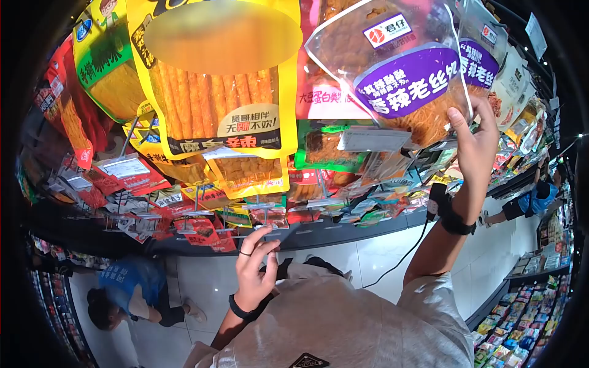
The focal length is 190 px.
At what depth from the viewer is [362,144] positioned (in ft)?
0.76

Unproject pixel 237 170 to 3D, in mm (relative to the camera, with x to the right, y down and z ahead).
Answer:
(-144, -36, 391)

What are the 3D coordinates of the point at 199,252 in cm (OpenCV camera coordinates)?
(-86.6, 55.3, 133.6)

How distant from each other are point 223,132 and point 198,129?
28 millimetres

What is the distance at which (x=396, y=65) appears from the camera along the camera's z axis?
5.76 inches

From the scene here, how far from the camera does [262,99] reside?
14.8 cm

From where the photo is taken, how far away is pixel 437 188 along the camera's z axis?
0.887 feet

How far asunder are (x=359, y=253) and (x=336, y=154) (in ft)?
4.46

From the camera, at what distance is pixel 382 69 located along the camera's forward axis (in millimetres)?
154

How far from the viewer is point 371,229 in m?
1.33

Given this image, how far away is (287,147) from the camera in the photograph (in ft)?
0.63

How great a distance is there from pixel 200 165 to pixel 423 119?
0.42 m

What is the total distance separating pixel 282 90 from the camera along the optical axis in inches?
5.85

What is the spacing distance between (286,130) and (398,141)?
0.508 feet

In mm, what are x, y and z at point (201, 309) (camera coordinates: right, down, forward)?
(-833, 1007, 1132)

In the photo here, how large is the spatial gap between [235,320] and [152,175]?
15.92 inches

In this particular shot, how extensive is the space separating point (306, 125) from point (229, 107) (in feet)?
0.63

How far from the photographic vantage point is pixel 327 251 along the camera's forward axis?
1.53 metres
